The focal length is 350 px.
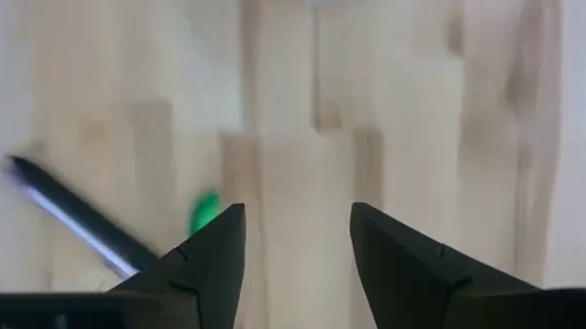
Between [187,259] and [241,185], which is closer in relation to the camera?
[187,259]

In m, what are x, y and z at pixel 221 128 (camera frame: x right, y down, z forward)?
(-0.046, -0.023, 0.219)

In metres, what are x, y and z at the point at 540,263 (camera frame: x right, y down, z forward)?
(0.161, 0.065, 0.231)

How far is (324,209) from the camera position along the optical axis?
0.741 ft

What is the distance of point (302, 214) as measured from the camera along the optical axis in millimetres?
227

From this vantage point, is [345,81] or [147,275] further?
[345,81]

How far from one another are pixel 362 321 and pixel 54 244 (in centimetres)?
22.2

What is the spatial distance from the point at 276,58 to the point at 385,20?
0.227 ft

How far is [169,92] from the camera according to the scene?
21.6 cm

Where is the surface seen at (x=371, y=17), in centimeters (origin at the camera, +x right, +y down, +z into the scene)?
(4.7, -8.8, 20.9)

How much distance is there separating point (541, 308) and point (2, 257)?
0.31 metres

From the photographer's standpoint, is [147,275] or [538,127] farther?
[538,127]

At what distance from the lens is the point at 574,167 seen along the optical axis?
0.732 feet

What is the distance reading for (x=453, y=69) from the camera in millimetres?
214

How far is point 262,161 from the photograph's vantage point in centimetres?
22.2

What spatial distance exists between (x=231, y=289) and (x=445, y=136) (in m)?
0.18

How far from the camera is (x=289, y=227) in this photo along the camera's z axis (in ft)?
0.75

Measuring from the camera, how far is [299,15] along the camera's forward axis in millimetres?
209

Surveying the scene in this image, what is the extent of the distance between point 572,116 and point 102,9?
299 millimetres

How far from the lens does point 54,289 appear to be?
0.24 meters

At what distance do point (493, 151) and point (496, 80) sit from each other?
4.3cm
